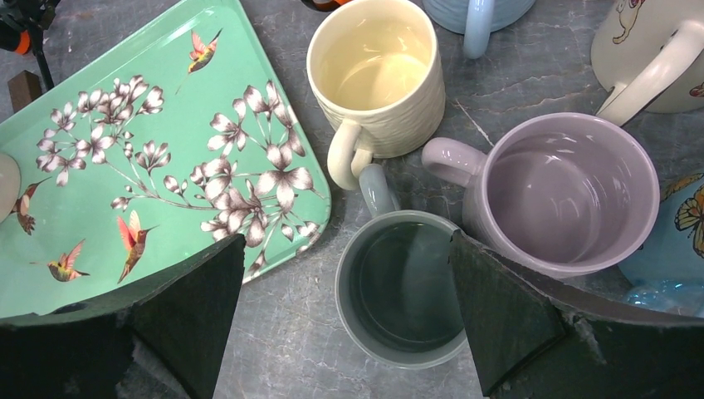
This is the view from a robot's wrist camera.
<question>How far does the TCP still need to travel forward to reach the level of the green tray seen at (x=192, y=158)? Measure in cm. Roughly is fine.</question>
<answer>About 18 centimeters.</answer>
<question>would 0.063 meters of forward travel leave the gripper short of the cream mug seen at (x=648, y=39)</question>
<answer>Yes.</answer>
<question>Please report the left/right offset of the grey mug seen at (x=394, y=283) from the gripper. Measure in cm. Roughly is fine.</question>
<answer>4 centimeters right.</answer>
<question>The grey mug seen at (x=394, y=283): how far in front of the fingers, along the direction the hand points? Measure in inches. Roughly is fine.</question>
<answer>About 2 inches.</answer>
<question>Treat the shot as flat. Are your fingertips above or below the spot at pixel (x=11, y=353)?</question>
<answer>Above.</answer>
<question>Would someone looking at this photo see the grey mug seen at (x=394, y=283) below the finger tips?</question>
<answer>Yes.</answer>
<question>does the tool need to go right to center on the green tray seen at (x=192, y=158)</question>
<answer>No.</answer>
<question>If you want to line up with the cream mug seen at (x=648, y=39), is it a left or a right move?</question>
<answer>Right.</answer>
